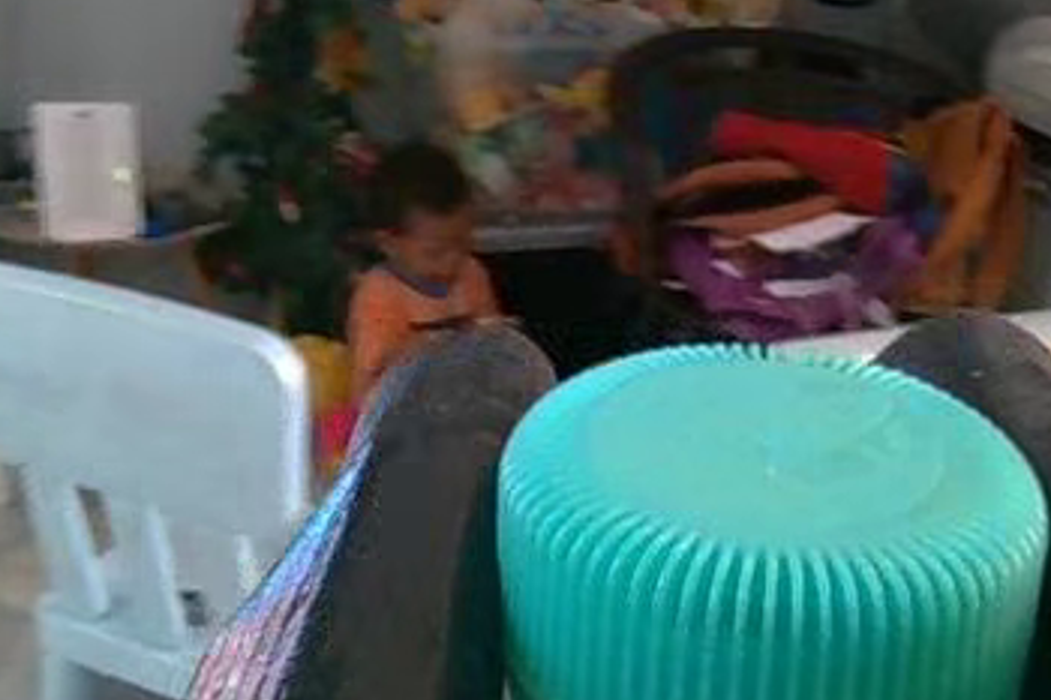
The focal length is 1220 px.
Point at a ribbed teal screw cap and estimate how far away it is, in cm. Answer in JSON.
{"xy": [773, 560], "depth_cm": 6.2}
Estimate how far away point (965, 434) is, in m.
0.074
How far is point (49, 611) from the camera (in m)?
1.094
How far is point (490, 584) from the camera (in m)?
0.069
